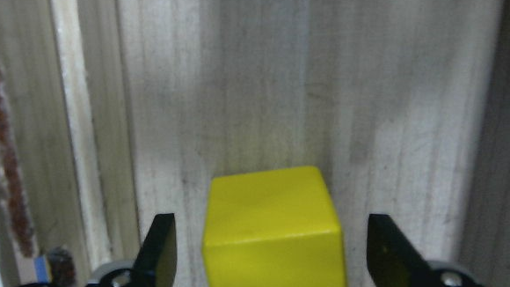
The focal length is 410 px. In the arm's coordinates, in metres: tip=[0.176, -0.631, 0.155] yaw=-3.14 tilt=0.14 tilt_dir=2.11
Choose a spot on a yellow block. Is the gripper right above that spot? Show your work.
Yellow block: pixel (273, 251)
Going straight down, the gripper lands at: (265, 198)
Offset right in the image ≈ 0.000 m
Offset up in the image ≈ -0.005 m
Image right, in the arm's axes = (cos(yaw), sin(yaw)) = (cos(-3.14), sin(-3.14)) = (-1.000, -0.002)
Image up, in the arm's axes = (-sin(yaw), cos(yaw)) = (0.002, -1.000)
Move = offset right * image right + offset up * image up = 0.000 * (-1.000, -0.002) + (-0.005) * (0.002, -1.000) = (0.000, 0.005) m
Target = tip + move = (0.176, -0.631) + (0.000, 0.005) = (0.176, -0.626) m
Distance to move = sqrt(0.000^2 + 0.005^2) = 0.005 m
Lined up (within 0.02 m)? 0.005 < 0.02, so yes
